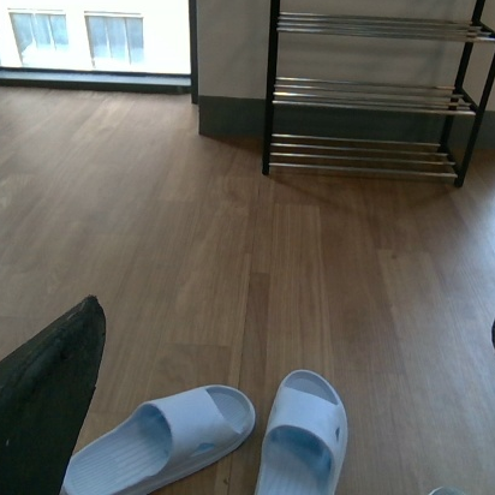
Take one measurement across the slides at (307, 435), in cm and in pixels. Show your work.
True size ≈ 10.2 cm
Edge pixels: (266, 430), (346, 441)
Size in the image = √((346 - 266)² + (441 - 430)²) = 81 px
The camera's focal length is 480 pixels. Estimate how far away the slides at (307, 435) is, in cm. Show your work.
Distance from the camera = focal length × true size / size in the image = 480 × 10.2 / 81 = 60.4 cm
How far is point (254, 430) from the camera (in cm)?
63.3
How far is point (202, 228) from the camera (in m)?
1.026
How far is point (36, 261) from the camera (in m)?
0.924
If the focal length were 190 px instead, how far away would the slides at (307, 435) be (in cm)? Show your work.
Distance from the camera = focal length × true size / size in the image = 190 × 10.2 / 81 = 23.9 cm
